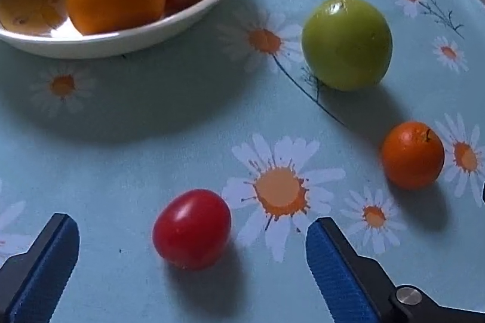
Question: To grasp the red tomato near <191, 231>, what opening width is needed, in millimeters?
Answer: 28mm

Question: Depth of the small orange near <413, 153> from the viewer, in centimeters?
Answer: 15.7cm

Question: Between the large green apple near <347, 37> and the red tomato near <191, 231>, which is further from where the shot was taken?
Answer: The large green apple

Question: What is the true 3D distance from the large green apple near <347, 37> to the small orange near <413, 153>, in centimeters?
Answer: 6.8cm

